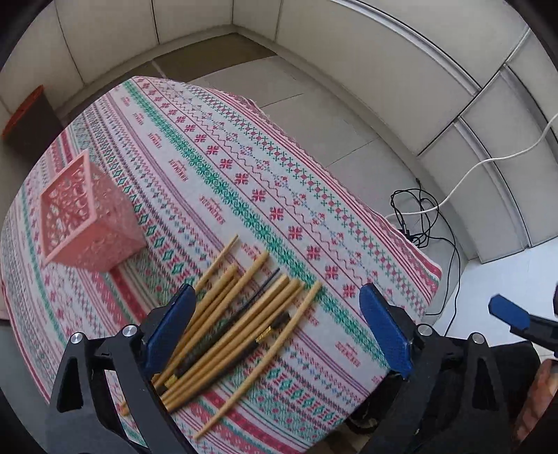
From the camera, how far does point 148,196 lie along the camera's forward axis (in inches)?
8.79

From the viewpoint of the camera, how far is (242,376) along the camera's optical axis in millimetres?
180

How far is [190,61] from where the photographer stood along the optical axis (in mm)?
706

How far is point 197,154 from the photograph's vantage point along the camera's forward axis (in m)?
0.25

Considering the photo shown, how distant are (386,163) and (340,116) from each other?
0.769ft

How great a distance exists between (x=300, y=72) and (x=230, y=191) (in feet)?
2.68

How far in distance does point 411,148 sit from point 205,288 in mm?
677

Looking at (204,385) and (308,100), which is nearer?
(204,385)

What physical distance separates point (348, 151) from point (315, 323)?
57.1 centimetres

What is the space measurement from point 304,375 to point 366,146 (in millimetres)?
681

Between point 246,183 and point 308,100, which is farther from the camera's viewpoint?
point 308,100

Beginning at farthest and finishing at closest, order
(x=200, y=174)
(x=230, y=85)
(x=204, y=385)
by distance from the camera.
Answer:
(x=230, y=85)
(x=200, y=174)
(x=204, y=385)

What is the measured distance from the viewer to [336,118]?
0.67m

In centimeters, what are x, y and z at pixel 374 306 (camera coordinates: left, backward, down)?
(-4.7, -9.4, 3.9)

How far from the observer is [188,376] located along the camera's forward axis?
0.549 ft

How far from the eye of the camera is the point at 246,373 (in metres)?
0.18

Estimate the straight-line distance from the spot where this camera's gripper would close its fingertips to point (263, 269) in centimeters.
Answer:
8.9

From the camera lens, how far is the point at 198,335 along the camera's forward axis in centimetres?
18.3

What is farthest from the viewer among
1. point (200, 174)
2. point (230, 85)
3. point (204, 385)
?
point (230, 85)

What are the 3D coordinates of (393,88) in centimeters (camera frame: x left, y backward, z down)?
(-33.6, -47.0, -41.1)

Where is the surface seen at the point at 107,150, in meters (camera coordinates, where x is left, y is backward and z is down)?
(0.264, -0.235, -0.119)

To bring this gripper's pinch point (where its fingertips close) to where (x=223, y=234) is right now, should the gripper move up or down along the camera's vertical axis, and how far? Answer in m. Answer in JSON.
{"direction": "up", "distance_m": 0.028}

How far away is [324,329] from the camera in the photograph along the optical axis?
0.20 meters

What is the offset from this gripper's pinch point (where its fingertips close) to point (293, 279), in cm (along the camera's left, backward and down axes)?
(-1.5, -8.5, 1.8)

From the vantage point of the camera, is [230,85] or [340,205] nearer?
[340,205]

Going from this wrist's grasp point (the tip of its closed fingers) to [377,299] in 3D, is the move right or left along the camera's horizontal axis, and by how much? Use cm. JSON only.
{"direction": "right", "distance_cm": 4.8}

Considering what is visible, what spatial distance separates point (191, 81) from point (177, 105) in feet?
1.87
